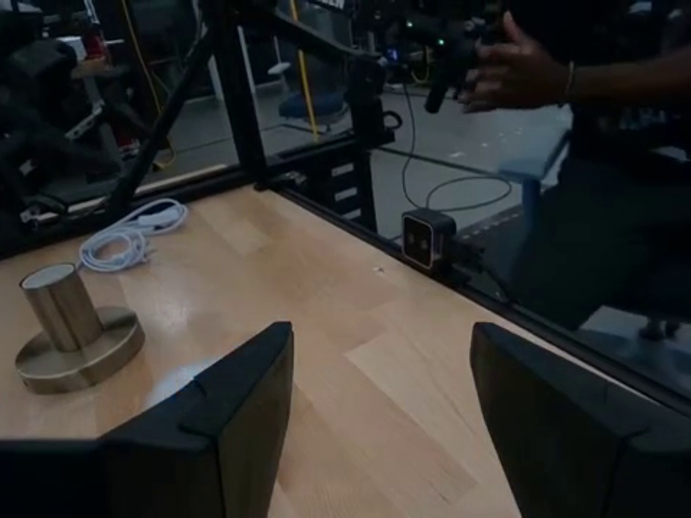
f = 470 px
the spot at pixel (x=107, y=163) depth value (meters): 0.507
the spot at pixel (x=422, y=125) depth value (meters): 3.704
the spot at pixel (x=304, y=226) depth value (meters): 0.577
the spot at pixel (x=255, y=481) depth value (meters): 0.074
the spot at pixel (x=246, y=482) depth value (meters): 0.070
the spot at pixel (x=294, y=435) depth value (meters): 0.285
